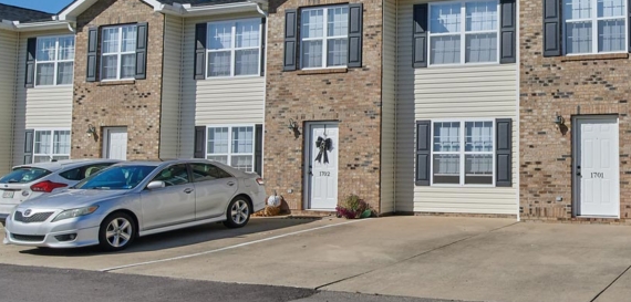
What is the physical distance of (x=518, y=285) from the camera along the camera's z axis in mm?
8603

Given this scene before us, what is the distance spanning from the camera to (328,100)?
16.9 metres

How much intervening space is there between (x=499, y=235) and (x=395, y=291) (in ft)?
16.0

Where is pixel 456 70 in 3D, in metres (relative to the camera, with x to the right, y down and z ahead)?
(3.14, -1.80, 16.33)

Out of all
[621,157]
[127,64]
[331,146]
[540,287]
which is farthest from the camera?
[127,64]

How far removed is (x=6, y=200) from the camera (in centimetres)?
1518

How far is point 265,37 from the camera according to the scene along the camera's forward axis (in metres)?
18.7

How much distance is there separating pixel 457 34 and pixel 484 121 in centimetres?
206

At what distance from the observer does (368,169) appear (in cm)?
1628

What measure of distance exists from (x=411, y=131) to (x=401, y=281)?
7.99 meters

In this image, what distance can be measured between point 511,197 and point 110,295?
376 inches

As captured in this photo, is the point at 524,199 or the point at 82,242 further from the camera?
the point at 524,199

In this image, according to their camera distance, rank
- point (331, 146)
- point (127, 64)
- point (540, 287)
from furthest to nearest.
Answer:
point (127, 64) > point (331, 146) > point (540, 287)

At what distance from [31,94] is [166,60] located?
554cm

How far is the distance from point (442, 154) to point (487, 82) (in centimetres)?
188

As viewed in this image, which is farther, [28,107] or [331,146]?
[28,107]

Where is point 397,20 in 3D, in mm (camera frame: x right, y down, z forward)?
(1915, -3026, 17078)

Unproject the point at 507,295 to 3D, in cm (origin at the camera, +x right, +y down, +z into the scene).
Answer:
(212, 160, 810)

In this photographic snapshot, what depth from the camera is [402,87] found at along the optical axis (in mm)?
16903

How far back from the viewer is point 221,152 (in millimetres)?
19120

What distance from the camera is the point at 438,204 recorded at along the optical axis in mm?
16357

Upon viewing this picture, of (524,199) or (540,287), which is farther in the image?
(524,199)

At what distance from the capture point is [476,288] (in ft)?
28.1
